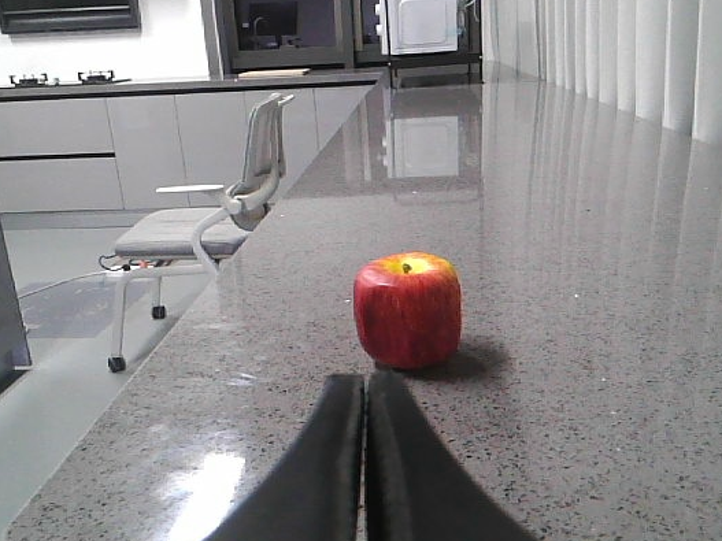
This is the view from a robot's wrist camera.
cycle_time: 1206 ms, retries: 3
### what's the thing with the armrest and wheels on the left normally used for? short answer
Sitting on

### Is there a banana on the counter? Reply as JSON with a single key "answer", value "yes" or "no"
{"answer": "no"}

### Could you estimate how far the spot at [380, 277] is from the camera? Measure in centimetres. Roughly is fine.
Roughly 41 cm.

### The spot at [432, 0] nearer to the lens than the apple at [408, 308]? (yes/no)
No.

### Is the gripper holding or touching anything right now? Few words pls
No, it's empty

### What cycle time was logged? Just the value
1206 ms

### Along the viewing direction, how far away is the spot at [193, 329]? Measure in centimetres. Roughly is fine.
Roughly 51 cm.

